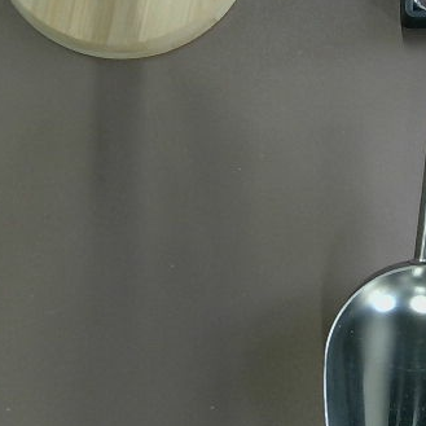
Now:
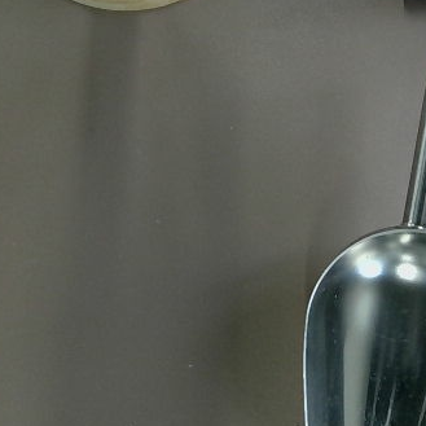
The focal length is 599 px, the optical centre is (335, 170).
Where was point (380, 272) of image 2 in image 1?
[394, 305]
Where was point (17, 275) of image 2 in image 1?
[38, 326]
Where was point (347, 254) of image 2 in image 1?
[361, 292]
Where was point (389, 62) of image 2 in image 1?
[391, 95]
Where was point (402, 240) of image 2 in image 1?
[414, 273]
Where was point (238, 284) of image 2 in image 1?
[255, 323]
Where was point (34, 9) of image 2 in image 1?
[39, 62]
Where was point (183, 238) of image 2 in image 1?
[198, 281]
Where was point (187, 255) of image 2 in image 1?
[203, 298]
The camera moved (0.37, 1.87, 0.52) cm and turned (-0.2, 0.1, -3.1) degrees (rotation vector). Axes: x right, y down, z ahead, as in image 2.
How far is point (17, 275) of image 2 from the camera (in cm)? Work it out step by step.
Same point in image 1: (38, 326)
Lens distortion: small
Without the rotation = (38, 326) rotated by (0.2, -0.1, 3.1) degrees = (29, 308)
Disparity in y = 308 - 275 = 33 px
Pixels from centre = 308 - 170 = 138 px
Depth = (focal length * move down - pixels from centre * move ahead) / disparity = (599 * 1.87 - 138 * 0.52) / 33 = (1120.13 - 71.76) / 33 = 1048.37 / 33 = 31.8 cm
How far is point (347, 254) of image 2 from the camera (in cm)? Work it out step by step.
Same point in image 1: (361, 292)
Lens distortion: small
Without the rotation = (361, 292) rotated by (0.2, -0.1, 3.1) degrees = (353, 291)
Disparity in y = 291 - 254 = 37 px
Pixels from centre = 291 - 170 = 121 px
Depth = (focal length * move down - pixels from centre * move ahead) / disparity = (599 * 1.87 - 121 * 0.52) / 37 = (1120.13 - 62.92) / 37 = 1057.21 / 37 = 28.6 cm
